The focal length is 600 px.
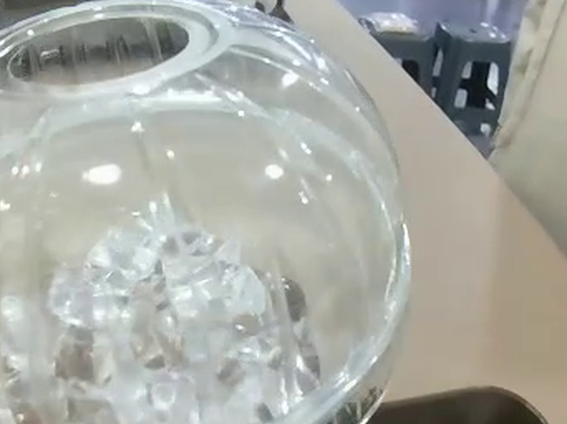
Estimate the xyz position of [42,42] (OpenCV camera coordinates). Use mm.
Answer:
(-45, -33, 106)

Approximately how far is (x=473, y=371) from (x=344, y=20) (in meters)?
0.55

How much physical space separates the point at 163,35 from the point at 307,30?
2.032 feet

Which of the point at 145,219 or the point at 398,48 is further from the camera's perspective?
the point at 398,48

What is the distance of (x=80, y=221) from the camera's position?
3.25 inches

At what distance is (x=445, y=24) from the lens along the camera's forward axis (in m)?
2.30

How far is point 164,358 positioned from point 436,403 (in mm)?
195

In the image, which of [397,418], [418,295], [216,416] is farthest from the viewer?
[418,295]

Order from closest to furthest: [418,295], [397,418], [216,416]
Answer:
1. [216,416]
2. [397,418]
3. [418,295]

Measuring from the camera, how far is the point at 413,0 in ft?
13.17

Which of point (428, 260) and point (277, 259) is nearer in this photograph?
point (277, 259)

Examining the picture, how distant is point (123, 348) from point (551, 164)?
0.46m

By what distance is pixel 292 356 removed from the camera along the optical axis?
3.14 inches

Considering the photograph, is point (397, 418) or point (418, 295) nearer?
point (397, 418)

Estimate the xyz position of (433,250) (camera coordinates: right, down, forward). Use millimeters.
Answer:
(95, 24, 374)

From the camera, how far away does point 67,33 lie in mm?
108

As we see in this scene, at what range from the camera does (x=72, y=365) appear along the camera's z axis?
7.4cm

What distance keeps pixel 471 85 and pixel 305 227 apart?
100.63 inches

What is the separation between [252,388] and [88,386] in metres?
0.02

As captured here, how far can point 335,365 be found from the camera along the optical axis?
8.1cm

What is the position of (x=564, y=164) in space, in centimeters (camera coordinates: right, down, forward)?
(22.5, -4.0, 44.6)

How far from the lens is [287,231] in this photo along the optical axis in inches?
3.41

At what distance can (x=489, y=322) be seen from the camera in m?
0.32
